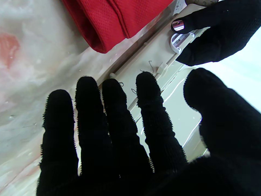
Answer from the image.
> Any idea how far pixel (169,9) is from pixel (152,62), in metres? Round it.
around 0.11 metres
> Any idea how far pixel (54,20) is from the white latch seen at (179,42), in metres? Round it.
around 0.17 metres
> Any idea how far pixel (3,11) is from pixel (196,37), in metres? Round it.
around 0.22 metres
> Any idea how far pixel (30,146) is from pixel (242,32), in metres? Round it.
around 0.31 metres
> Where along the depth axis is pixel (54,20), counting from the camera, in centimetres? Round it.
around 11 centimetres
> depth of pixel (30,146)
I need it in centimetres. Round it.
around 20 centimetres
